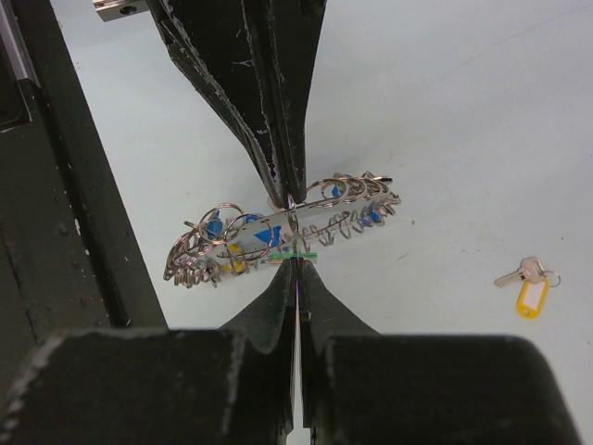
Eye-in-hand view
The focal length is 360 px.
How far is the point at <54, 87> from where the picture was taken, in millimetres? 348 millimetres.
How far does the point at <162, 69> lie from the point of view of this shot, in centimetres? 35.6 centimetres.
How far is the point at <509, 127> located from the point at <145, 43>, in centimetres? 38.7 centimetres.
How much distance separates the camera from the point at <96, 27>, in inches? 14.0 inches.
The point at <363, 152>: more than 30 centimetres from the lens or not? Yes.
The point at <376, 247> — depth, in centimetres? 34.9 centimetres.
